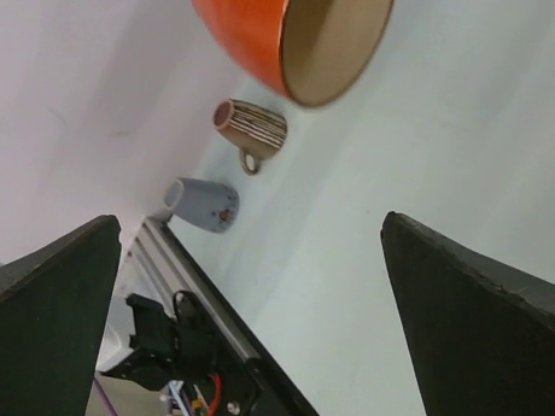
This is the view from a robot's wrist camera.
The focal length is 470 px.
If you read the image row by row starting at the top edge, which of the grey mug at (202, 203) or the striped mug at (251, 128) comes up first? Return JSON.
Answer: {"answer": "the striped mug"}
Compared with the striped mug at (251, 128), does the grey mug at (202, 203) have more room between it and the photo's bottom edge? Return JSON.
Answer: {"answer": "no"}
